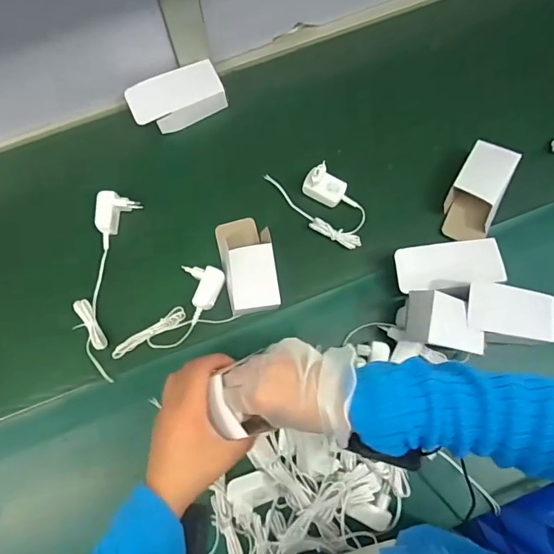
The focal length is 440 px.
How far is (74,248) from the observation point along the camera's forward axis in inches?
29.35

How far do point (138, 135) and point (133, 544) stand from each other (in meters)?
0.620

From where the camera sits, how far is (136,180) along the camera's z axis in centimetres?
77.3

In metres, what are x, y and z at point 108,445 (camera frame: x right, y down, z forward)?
(-0.232, 0.232, 0.605)

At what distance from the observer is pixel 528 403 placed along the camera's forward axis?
0.319 metres

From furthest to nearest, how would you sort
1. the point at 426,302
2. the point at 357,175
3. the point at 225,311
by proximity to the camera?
the point at 357,175
the point at 225,311
the point at 426,302

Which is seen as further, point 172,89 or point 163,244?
point 163,244

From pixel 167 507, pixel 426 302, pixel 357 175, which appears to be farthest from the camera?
pixel 357 175

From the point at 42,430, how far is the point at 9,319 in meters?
0.203

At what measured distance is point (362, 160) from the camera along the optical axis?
0.701 metres

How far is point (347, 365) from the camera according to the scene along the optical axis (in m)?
0.359

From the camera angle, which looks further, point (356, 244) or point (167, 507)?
point (356, 244)

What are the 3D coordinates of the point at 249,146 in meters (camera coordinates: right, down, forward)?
(-0.048, -0.230, 0.771)

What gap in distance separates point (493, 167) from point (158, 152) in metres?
0.544

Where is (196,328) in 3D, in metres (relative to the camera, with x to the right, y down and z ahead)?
(-0.114, 0.073, 0.624)

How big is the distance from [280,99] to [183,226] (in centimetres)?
28.5

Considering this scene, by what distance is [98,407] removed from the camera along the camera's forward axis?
605 millimetres

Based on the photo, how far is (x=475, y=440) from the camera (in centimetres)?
32.2

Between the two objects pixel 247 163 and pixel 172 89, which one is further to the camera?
pixel 247 163

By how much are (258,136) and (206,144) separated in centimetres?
9.3

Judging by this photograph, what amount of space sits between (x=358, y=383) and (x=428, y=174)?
1.413ft

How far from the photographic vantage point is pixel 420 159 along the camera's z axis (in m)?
0.669

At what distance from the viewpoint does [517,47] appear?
2.379 feet
